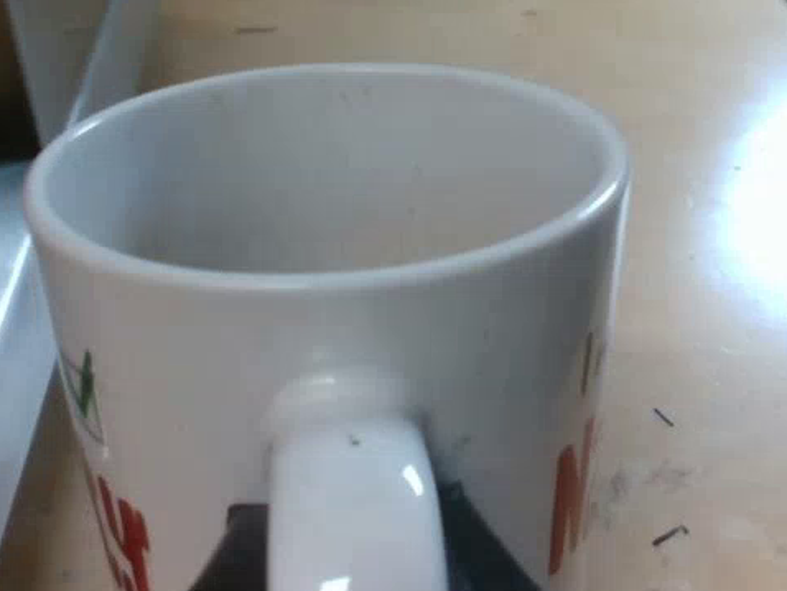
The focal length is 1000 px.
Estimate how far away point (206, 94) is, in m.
0.168
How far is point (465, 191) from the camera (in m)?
0.172
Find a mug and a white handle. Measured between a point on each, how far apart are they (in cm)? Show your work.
Mug: pixel (328, 259), depth: about 18.3 cm
White handle: pixel (353, 540), depth: about 9.2 cm
Offset across the image: about 3.4 cm
Depth offset = 18.3 - 9.2 = 9.1 cm
Straight-line distance = sqrt(offset across the image^2 + depth offset^2) = sqrt(3.4^2 + 9.1^2) = 9.7 cm
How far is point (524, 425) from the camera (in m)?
0.133
